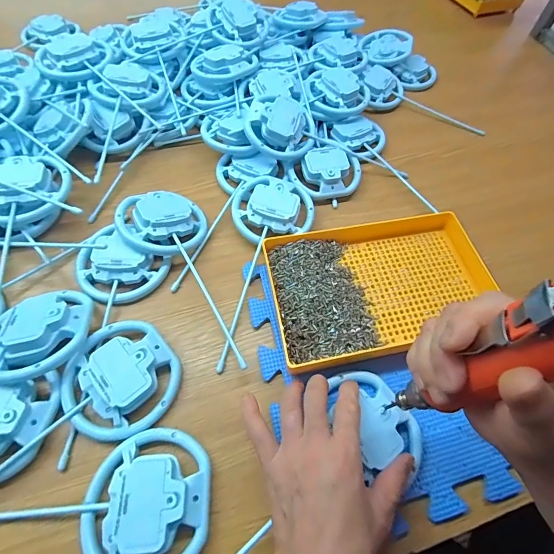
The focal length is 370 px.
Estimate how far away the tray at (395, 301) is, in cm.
41.6
